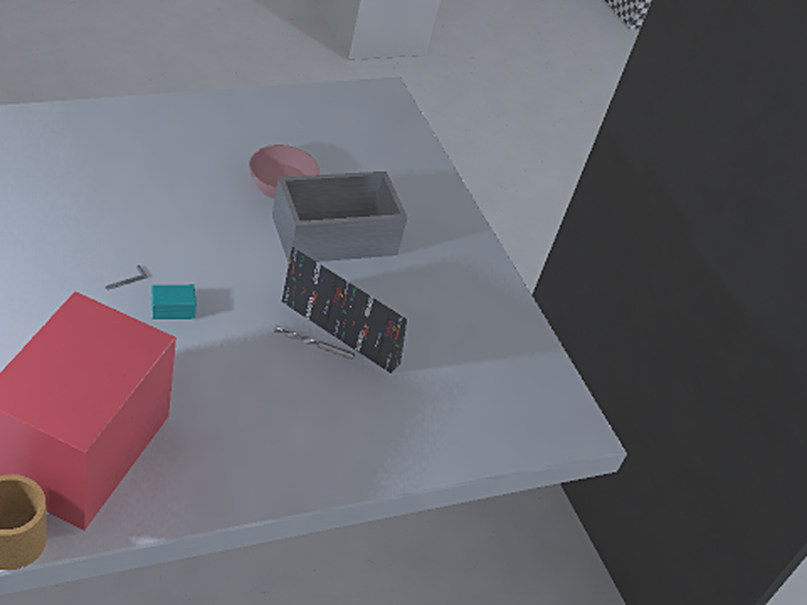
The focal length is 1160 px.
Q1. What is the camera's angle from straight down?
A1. 46 deg

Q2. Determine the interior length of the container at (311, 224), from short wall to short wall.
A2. 9.7 centimeters

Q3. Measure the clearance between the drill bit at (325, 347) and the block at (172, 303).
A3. 7.0 centimeters

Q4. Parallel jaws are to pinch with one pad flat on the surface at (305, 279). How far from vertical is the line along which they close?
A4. 90 deg

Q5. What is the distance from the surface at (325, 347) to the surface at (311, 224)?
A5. 11.7 centimeters

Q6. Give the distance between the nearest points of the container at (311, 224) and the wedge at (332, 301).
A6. 3.8 centimeters

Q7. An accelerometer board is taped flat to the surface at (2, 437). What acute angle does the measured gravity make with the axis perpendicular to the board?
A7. 90 deg

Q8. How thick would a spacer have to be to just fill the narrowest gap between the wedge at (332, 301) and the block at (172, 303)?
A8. 8.0 centimeters

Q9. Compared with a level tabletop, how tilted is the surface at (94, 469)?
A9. 90 deg

